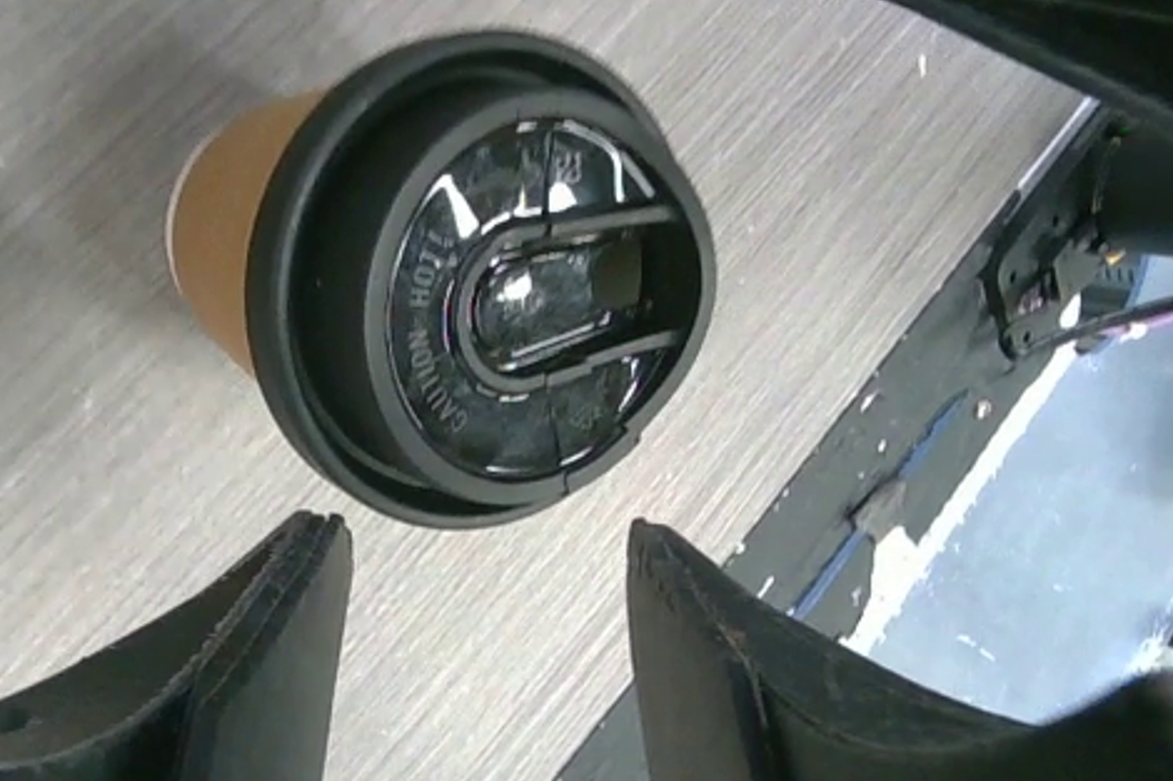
1. 4 inches: is the black lid located at column 482, row 283 wider than that? (Y/N)
N
2. Where along the depth axis is the black lid located at column 482, row 283, counting from the camera? Use inches. Number only.
6.2
